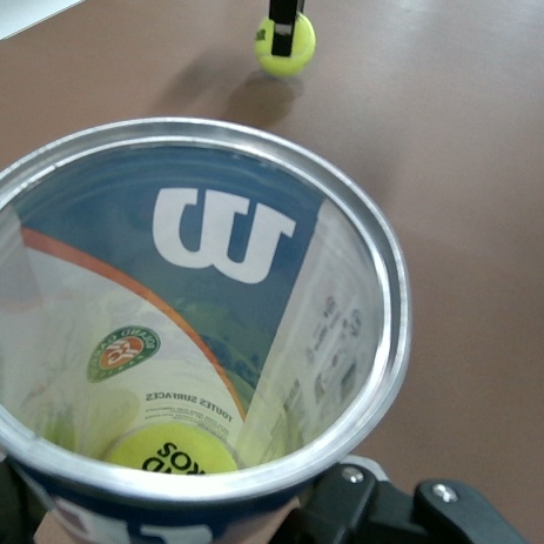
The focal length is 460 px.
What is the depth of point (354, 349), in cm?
12.2
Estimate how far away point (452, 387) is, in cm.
29.0
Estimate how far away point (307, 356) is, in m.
0.15
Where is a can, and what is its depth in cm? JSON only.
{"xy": [160, 273], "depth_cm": 16.7}
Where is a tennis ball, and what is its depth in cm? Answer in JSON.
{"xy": [165, 447], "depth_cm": 21.5}
